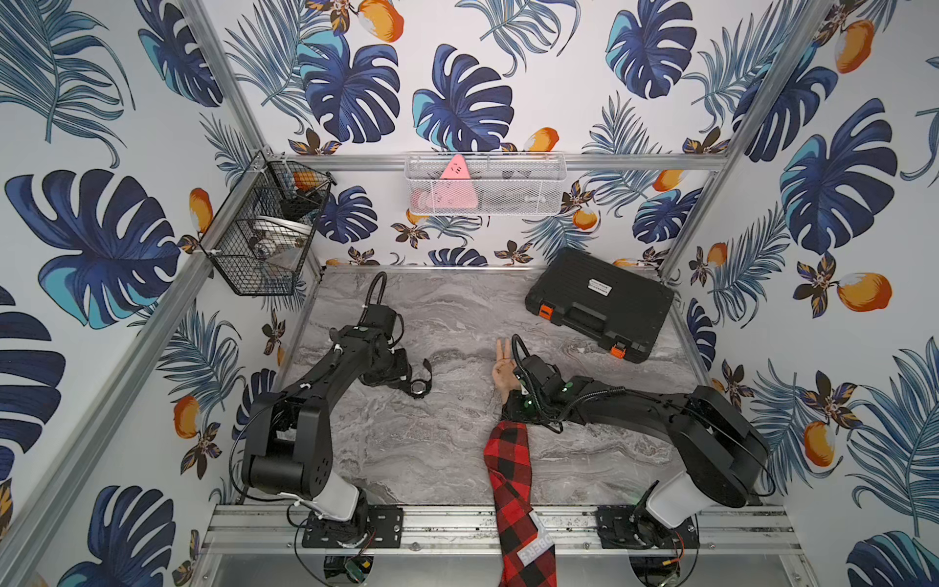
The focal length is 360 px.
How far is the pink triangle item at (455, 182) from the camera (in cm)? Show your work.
Endpoints: (455, 155), (455, 208)
Actual span ≈ 13.1 cm
Span in the image = 208 − 155 = 53 px
Depth = focal length × actual span / span in the image = 360 × 13.1 / 53 = 89.0 cm
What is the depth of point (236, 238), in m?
0.794
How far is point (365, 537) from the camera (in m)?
0.736
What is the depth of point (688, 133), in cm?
91.8
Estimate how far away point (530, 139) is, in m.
0.928
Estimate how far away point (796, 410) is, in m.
0.752
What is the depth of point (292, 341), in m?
1.120
